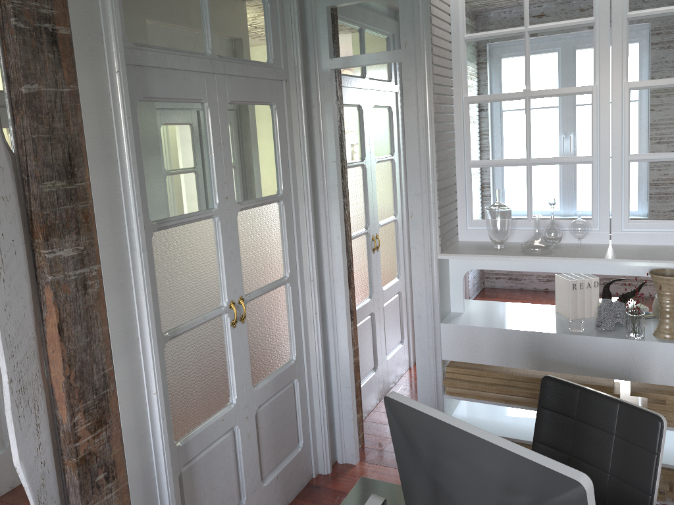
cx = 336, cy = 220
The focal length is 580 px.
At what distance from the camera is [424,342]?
115 inches

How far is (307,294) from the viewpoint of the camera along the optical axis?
3.01 meters

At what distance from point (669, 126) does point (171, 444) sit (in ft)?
8.16

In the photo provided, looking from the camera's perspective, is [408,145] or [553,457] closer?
[553,457]

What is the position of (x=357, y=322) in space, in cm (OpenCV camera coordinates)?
(12, 64, 361)

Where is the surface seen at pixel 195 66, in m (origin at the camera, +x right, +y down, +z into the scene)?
(-0.55, -0.59, 2.24)

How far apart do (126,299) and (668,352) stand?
2161 millimetres

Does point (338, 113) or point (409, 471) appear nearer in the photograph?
point (409, 471)

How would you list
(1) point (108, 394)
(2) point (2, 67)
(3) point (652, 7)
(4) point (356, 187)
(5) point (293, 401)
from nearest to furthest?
(2) point (2, 67) → (1) point (108, 394) → (3) point (652, 7) → (5) point (293, 401) → (4) point (356, 187)

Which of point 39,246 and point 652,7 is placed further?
point 652,7

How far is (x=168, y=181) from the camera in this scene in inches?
84.6

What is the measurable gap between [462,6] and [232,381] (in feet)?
6.91

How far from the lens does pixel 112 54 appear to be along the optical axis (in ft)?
5.99

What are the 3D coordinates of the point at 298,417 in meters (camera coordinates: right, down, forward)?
(-0.20, 1.02, 3.00)

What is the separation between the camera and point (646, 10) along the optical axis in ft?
8.47

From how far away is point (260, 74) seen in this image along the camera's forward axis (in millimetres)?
2635

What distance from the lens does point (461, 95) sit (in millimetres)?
2973

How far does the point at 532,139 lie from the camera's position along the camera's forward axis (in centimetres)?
288

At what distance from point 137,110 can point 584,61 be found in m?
2.01

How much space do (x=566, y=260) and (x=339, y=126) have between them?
1328 mm

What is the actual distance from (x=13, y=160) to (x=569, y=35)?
7.84 ft

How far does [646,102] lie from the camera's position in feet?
8.67

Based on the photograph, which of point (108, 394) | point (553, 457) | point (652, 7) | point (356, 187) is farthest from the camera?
point (356, 187)
